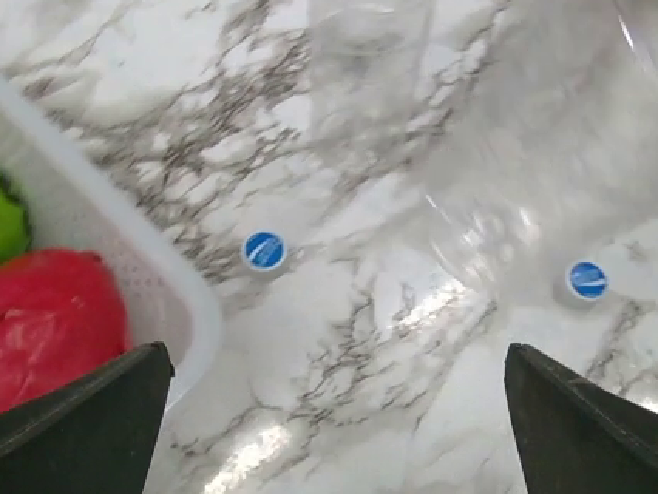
forward distance from the fingertips along the gripper's axis to the blue-topped bottle cap near (264, 250):
6.9 inches
the blue-topped bottle cap near (264, 250) L/R of the gripper:
Left
